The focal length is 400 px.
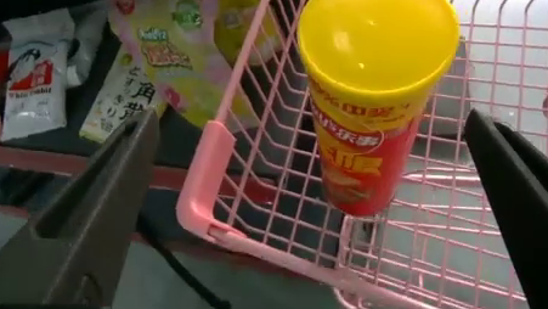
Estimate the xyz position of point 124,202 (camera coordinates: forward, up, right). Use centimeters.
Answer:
(9.4, -1.1, -3.5)

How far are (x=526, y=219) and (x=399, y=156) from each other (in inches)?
5.67

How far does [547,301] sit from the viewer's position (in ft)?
0.271

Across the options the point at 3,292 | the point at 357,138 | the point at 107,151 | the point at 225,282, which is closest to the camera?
the point at 3,292

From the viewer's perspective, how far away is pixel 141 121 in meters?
0.108

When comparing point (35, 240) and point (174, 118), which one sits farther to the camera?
point (174, 118)

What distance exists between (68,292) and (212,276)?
40.45 inches

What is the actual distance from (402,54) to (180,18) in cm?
29.7

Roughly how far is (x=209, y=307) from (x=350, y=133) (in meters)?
0.935

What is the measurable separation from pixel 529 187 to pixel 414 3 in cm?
11.0

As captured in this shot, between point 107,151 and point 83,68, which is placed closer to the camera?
point 107,151

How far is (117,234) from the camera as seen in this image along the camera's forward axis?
0.295ft

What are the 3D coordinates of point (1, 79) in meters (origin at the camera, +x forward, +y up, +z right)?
(0.691, 0.131, -0.477)

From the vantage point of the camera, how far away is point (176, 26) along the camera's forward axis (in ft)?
1.331

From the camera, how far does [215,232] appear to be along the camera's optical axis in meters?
0.243

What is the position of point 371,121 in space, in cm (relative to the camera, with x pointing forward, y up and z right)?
(18.0, 1.5, 4.4)

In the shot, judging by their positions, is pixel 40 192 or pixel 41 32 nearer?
pixel 41 32

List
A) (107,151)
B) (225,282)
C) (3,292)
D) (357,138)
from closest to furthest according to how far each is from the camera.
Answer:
(3,292), (107,151), (357,138), (225,282)

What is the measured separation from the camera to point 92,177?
0.090 meters

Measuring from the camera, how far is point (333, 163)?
25.2cm

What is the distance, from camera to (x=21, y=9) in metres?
0.790

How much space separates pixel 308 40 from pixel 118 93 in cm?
49.9

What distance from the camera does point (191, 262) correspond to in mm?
1078
